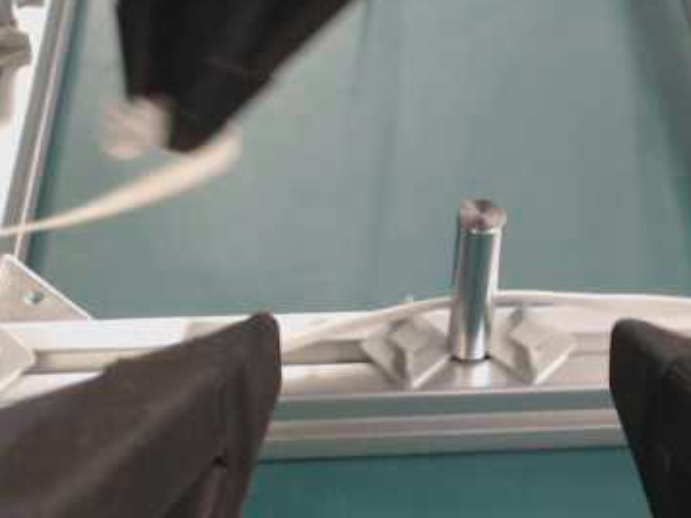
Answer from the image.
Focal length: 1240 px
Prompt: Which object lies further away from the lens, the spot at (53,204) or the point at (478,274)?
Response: The spot at (53,204)

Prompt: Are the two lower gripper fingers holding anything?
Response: No, the two lower fingers are apart with nothing gripped between them.

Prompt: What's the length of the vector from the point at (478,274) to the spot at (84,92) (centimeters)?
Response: 21.2 cm

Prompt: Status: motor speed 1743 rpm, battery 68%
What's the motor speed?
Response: The motor speed is 1743 rpm.

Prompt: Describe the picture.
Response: A shiny upright metal peg stands on a silver metal rail with a pale cable running behind it, over a teal surface, with dark gripper fingers at the bottom edges and another dark, blurry part at the top holding a pale cable.

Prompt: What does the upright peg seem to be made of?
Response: It seems to be made of shiny metal.

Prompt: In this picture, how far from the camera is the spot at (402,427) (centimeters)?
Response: 34.3 cm

